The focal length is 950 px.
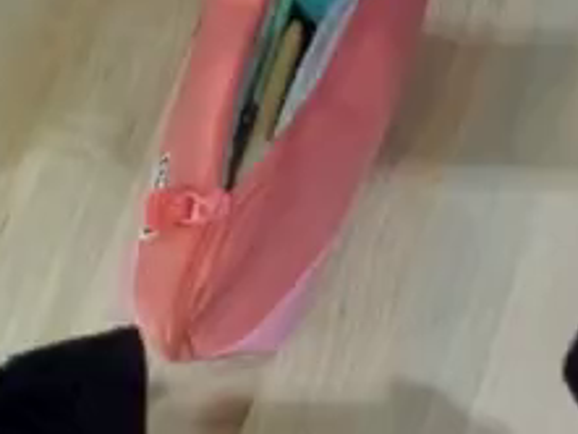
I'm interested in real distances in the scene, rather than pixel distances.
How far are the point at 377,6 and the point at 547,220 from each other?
0.138 meters

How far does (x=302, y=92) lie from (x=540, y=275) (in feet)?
0.515

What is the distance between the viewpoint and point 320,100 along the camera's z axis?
15.12 inches

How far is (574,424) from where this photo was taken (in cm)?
43.9

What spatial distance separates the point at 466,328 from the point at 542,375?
0.125 ft

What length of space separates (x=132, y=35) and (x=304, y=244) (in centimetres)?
15.4

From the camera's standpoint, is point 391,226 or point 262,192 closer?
point 262,192

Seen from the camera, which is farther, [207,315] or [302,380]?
[302,380]

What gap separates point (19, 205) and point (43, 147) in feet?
0.103

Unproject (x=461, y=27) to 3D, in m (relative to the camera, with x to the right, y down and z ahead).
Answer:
(0.081, -0.091, 0.489)

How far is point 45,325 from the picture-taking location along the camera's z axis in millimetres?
437

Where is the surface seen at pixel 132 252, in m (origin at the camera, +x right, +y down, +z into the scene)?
(-0.075, 0.017, 0.450)

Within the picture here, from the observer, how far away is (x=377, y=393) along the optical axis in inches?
17.23

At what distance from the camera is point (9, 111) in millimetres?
466

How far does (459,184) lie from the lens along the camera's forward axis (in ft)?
1.532

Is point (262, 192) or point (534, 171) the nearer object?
point (262, 192)

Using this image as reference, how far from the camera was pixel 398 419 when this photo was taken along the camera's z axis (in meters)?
0.435

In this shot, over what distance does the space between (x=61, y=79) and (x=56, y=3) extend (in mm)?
42

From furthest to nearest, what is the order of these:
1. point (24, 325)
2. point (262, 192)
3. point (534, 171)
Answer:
point (534, 171) → point (24, 325) → point (262, 192)

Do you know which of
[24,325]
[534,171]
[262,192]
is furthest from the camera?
[534,171]

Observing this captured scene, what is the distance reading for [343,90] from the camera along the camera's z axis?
1.279 ft

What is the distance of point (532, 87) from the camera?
1.582ft

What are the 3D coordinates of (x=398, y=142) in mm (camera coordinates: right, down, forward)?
(51, -35, 471)
